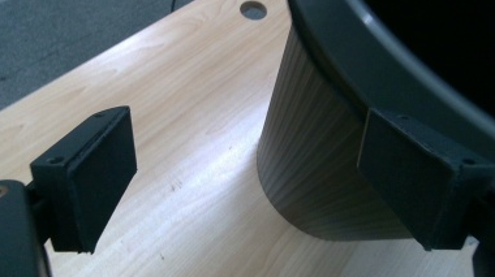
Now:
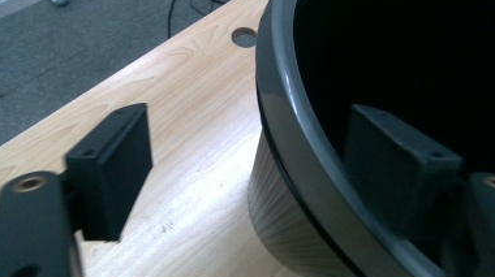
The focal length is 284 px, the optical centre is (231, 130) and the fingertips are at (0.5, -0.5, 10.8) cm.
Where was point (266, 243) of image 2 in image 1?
[274, 204]
